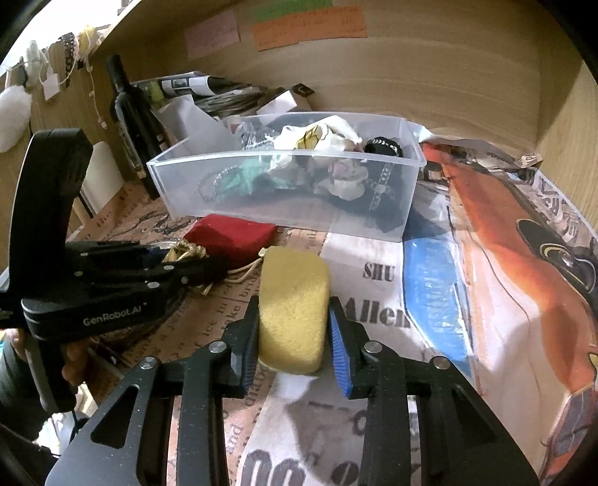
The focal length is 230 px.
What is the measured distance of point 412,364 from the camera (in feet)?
0.221

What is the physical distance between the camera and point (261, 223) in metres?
0.212

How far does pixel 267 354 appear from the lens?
0.314 feet

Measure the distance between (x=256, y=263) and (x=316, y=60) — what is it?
365 millimetres

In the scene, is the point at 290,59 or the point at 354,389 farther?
the point at 290,59

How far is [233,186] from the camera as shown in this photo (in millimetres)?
194

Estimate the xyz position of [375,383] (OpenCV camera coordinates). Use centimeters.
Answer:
(2.6, 4.3, 6.1)

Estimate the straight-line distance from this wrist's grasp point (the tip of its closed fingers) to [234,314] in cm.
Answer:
4.4

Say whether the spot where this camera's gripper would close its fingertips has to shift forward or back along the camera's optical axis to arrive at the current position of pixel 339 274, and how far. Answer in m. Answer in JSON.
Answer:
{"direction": "forward", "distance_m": 0.032}

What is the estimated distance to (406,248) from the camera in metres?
0.170

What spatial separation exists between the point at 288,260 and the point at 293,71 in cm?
38.8

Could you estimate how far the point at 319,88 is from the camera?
33.9 cm

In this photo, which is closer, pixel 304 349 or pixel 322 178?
pixel 304 349

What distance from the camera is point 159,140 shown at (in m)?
0.310

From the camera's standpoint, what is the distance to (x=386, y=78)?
0.914 ft

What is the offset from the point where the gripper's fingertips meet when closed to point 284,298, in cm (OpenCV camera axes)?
(-0.5, -1.3, -2.3)

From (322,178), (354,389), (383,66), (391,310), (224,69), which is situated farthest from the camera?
(224,69)

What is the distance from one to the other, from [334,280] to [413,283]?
0.186ft

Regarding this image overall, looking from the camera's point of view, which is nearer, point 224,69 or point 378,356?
point 378,356

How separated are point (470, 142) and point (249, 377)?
443 millimetres

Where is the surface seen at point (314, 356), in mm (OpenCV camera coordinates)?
(9, 48, 95)

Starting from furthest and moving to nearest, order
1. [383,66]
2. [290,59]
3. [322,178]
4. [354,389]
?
[290,59] > [383,66] > [322,178] > [354,389]

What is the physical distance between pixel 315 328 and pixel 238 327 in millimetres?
34

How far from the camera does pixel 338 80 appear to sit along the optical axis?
1.032 ft

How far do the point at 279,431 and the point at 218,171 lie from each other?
193 millimetres

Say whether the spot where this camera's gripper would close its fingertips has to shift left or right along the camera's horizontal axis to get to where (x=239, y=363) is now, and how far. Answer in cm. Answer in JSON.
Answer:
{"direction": "left", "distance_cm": 2.0}

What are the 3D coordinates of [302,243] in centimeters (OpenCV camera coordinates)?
(0.8, -0.4, 19.1)
